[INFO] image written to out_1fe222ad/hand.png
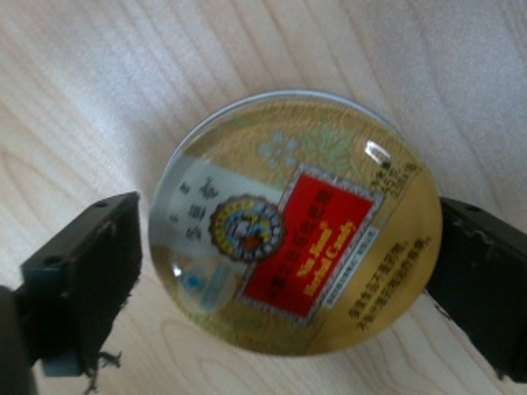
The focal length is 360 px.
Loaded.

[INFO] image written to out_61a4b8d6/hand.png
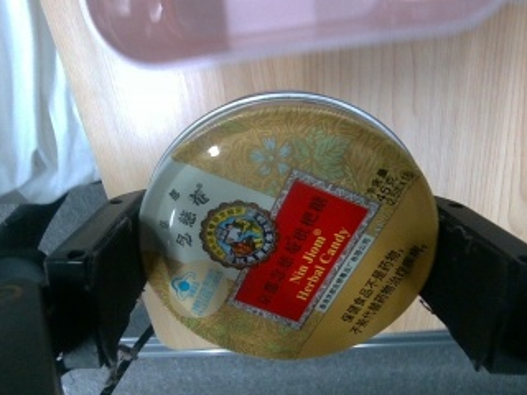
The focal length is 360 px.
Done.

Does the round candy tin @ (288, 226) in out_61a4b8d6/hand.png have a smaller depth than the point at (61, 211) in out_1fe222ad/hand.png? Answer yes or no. yes
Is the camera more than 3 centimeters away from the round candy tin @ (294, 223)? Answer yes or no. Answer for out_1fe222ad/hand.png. yes
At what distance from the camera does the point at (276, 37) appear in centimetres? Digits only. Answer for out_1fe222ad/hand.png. 8.9
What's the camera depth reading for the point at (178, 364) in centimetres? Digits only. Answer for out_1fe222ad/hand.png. 13.6
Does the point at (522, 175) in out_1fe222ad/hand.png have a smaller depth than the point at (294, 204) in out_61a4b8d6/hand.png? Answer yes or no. no
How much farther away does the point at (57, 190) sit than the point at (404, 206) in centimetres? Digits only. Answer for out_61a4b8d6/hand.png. 27.0
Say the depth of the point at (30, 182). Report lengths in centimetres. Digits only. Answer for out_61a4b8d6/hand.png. 33.2
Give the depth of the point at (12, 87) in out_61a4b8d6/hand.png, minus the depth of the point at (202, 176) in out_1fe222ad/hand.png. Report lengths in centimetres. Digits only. 19.6
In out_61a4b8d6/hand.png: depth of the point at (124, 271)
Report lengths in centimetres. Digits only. 8.0
